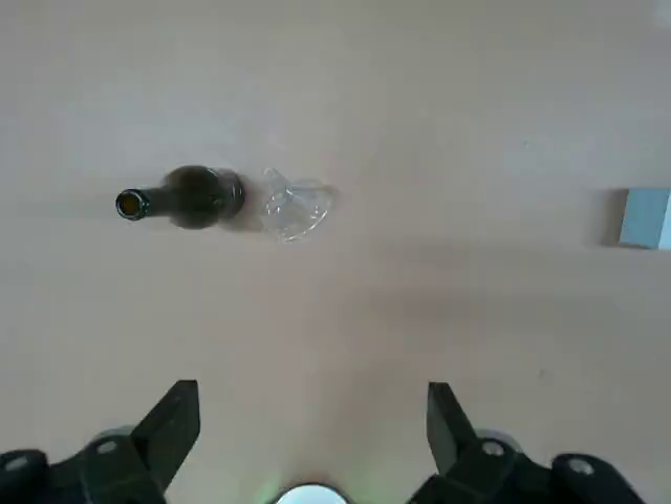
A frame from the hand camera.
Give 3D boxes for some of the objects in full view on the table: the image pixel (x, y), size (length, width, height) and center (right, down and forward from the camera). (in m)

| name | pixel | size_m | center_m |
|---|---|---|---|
| dark green glass bottle | [193, 196] | [0.074, 0.072, 0.264] | [-0.173, -0.073, 0.527] |

